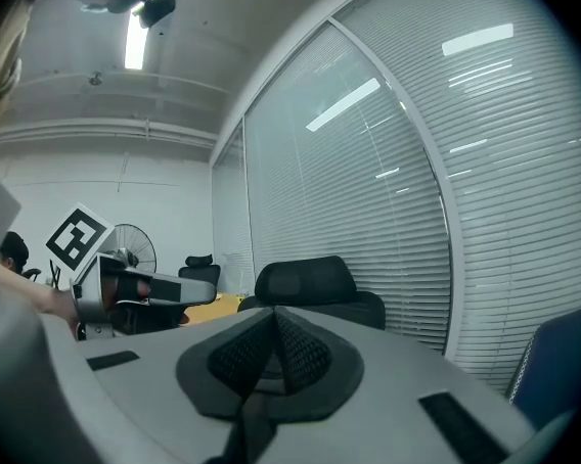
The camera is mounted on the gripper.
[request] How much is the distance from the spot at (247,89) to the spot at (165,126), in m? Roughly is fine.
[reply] roughly 1.1 m
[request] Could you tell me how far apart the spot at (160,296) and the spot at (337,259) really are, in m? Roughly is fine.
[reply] roughly 0.5 m
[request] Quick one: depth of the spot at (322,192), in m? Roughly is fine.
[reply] roughly 0.7 m
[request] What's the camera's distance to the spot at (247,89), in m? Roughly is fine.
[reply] roughly 1.2 m
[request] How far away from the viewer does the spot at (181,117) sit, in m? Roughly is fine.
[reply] roughly 1.7 m
